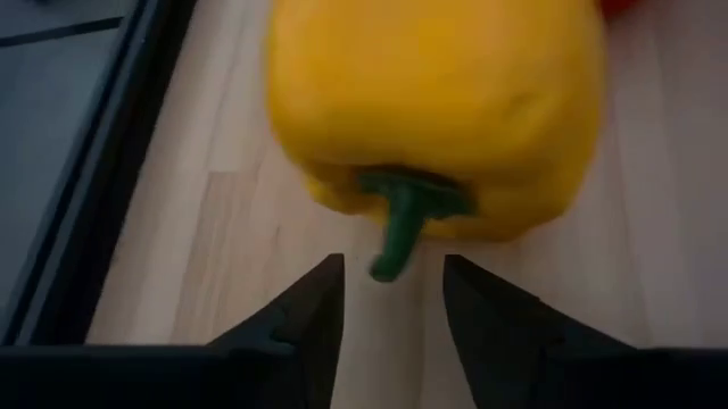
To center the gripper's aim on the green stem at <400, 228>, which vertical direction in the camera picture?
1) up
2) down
1)
